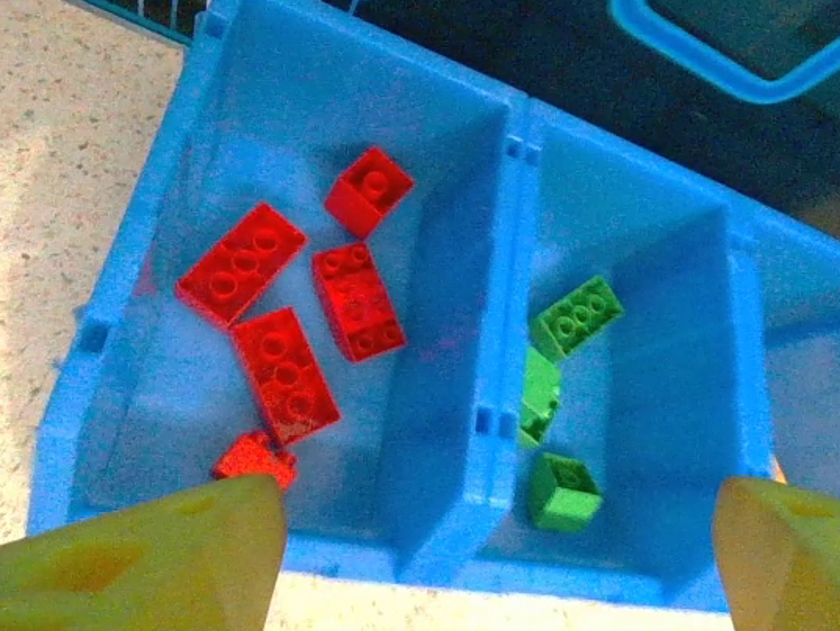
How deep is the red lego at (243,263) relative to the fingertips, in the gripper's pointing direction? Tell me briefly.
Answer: I'd say 214 mm.
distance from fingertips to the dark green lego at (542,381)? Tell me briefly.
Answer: About 240 mm from the dark green lego at (542,381).
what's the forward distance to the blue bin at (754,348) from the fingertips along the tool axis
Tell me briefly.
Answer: Approximately 220 mm.
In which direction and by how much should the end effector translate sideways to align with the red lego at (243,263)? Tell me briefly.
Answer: Best guess: 131 mm left.
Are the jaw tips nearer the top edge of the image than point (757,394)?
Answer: No.
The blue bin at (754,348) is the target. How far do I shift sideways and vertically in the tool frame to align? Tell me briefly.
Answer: Move the gripper 143 mm right and 112 mm down.
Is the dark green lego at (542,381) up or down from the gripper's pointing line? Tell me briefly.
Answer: You'd move down.
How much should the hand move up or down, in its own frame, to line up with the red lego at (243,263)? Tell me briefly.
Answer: It's 59 mm down.
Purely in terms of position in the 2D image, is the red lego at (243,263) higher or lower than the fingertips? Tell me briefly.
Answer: In the 2D image, the red lego at (243,263) appears higher than the fingertips.
